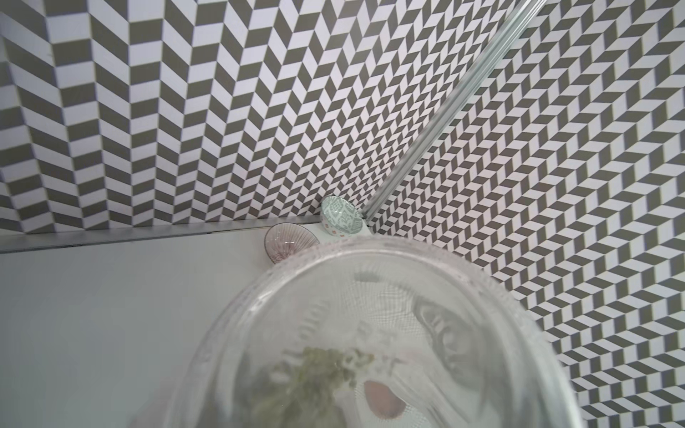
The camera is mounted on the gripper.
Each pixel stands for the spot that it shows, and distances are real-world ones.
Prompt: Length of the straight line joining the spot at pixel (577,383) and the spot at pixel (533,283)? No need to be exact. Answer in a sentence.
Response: Measured in 3D, the distance from the spot at pixel (577,383) to the spot at pixel (533,283) is 206 millimeters.

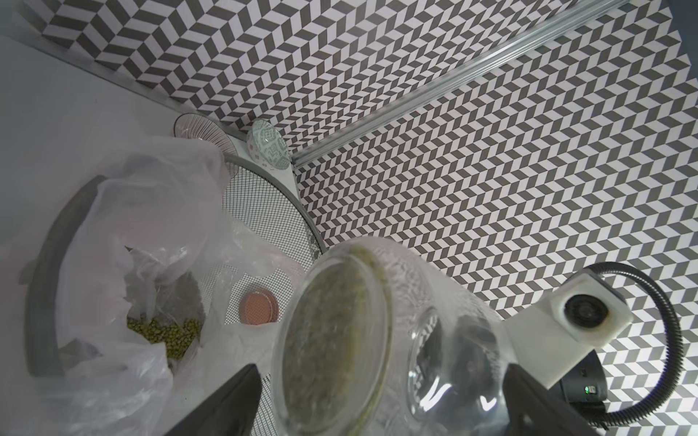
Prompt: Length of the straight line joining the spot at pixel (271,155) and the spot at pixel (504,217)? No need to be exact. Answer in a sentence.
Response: Measured in 3D, the distance from the spot at pixel (271,155) to the spot at pixel (504,217) is 590 millimeters.

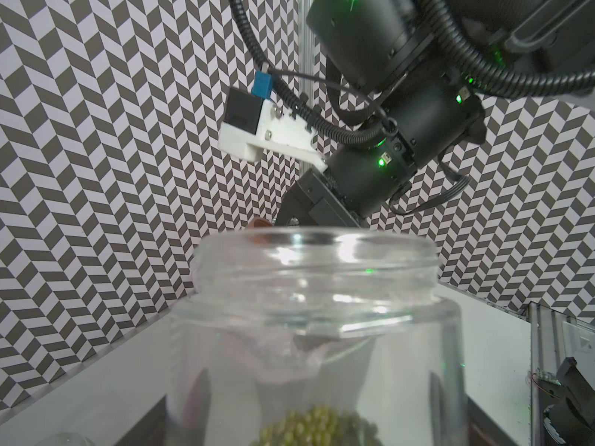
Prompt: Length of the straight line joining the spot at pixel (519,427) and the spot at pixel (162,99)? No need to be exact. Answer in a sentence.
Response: Measured in 3D, the distance from the spot at pixel (519,427) to the spot at pixel (162,99) is 777 millimeters.

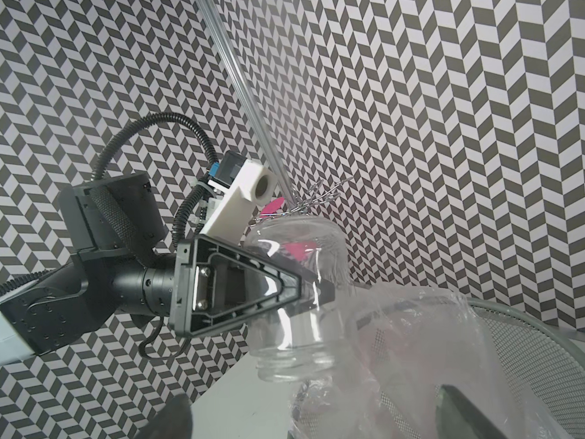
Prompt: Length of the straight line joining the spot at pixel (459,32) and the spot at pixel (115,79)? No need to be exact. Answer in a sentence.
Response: Measured in 3D, the distance from the spot at pixel (459,32) to the spot at pixel (115,79) is 673 millimeters.

